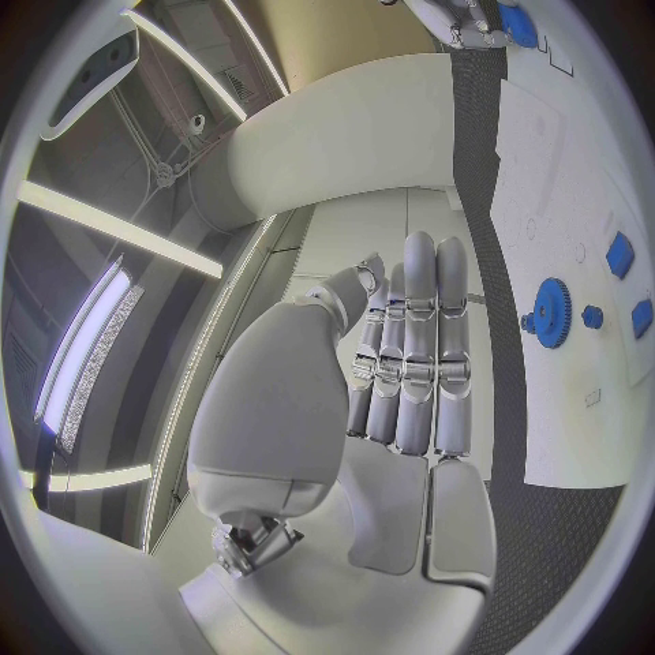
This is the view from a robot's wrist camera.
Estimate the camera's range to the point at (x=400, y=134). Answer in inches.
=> About 35.2 inches from the camera.
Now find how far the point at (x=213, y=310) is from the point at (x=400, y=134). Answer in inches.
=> My estimate is 64.3 inches.
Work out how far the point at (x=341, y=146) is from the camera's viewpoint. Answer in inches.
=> I'd estimate 40.8 inches.
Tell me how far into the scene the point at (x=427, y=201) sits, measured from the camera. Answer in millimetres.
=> Its depth is about 1258 millimetres.
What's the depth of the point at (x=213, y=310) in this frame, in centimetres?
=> 123.7 centimetres or so.
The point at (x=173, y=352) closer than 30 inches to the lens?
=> No.
